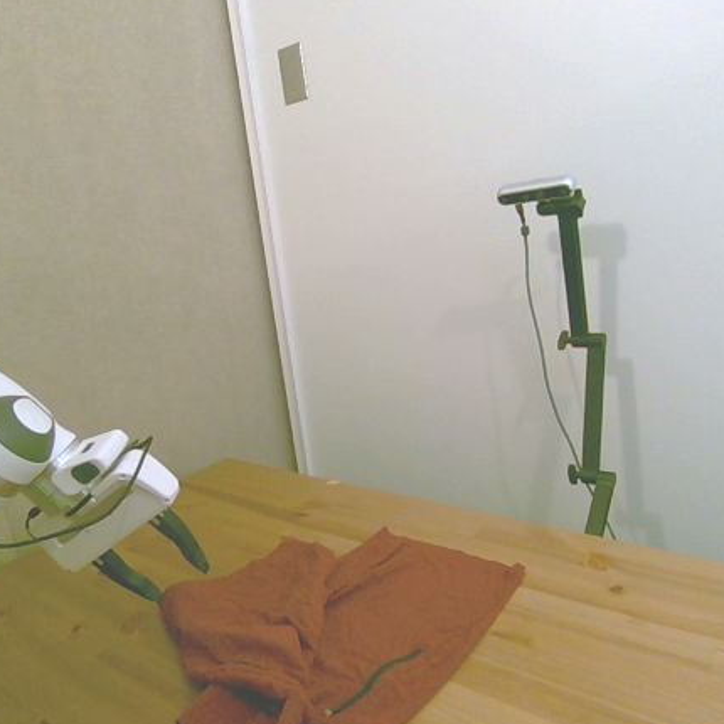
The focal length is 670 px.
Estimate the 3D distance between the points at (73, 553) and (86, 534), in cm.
3.9
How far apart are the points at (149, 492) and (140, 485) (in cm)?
1.3
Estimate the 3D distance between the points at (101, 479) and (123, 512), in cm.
5.5
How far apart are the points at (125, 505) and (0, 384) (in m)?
0.19
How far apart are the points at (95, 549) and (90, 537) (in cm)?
1.8
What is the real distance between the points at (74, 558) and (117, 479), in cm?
14.8
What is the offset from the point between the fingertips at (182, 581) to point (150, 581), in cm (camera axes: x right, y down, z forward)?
-4.4, 0.4, 1.4
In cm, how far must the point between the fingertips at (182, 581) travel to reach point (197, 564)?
5.0
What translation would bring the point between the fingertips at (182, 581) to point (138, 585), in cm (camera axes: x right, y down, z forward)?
-5.5, 0.4, -0.1
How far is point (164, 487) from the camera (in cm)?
75.4
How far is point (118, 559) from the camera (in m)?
0.83
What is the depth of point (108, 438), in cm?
76.1
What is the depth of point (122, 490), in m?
0.76
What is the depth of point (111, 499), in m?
0.77
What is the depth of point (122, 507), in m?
0.77
